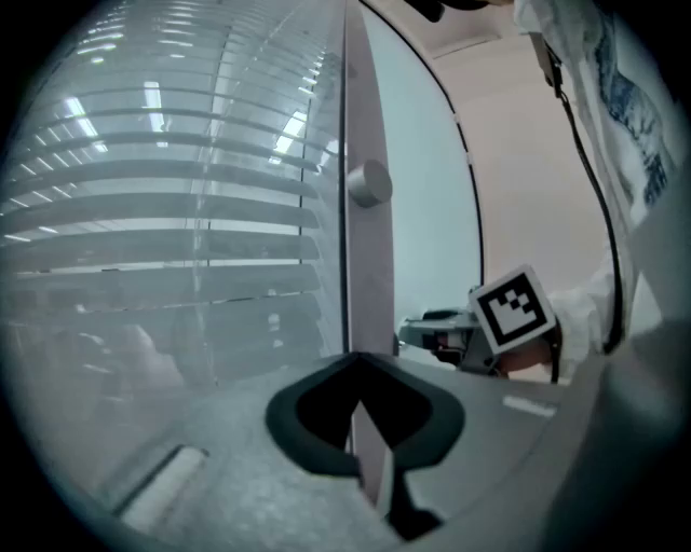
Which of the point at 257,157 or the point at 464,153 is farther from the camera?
the point at 464,153

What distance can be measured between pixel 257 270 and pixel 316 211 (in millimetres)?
66

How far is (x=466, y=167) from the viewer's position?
0.644 metres

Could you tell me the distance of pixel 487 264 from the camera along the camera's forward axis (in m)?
0.667

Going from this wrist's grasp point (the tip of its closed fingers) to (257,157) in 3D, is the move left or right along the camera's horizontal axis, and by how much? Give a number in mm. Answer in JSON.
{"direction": "left", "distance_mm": 88}

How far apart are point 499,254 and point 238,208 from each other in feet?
3.162

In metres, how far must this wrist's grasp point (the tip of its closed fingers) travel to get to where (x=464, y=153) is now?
1.043

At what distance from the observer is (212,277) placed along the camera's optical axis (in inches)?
3.82

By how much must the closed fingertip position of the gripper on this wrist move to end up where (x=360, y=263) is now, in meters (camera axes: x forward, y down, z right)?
(0.011, -0.059, -0.002)

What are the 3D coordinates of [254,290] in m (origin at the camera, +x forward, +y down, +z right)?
(0.109, 0.014, -0.072)

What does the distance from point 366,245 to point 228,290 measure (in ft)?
0.358

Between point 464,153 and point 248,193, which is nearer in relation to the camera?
point 248,193

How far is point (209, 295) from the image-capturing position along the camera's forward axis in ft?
0.314

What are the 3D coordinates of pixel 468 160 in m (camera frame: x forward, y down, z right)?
(0.649, -0.592, 0.617)

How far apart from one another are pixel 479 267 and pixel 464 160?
1.847ft

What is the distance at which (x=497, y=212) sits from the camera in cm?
61.9

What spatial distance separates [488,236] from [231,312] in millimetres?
966

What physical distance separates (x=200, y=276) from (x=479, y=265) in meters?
0.910

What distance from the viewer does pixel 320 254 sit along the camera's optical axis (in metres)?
0.129

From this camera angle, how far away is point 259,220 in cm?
11.3

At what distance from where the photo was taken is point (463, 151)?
640 millimetres

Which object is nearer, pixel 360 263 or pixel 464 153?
pixel 360 263

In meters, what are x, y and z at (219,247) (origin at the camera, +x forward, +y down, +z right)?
(0.101, -0.018, -0.098)

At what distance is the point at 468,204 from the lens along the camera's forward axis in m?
0.655
